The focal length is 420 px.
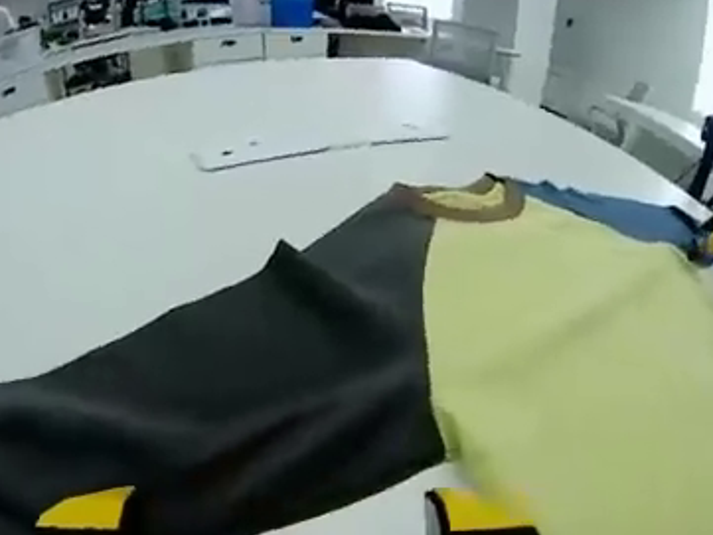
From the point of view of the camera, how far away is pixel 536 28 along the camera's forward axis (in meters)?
3.58

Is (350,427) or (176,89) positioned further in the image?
(176,89)

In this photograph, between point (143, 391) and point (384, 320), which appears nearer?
point (143, 391)

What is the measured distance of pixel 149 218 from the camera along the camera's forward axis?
0.28 m

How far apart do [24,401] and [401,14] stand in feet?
15.79

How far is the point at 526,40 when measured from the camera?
3.59 meters

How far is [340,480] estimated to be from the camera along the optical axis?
0.447ft

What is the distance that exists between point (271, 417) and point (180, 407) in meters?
0.04

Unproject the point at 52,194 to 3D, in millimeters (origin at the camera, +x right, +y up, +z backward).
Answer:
(-272, 78, -306)

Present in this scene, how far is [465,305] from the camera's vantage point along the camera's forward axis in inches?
8.79

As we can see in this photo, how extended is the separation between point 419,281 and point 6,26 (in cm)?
414.2

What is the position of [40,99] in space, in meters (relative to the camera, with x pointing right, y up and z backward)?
(-1.401, 0.857, -1.424)

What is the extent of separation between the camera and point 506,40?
360.4 centimetres

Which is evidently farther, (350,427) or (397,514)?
(350,427)

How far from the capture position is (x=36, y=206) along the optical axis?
0.943 ft

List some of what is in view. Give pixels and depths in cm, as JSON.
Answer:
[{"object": "flat white sheet", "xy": [311, 151], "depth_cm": 39.7}, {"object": "white round table", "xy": [64, 212], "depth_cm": 28.0}, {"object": "tricolour T-shirt", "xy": [419, 350], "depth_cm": 19.0}]

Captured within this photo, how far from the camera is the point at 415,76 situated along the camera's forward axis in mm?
859

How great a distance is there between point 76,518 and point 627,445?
221 millimetres
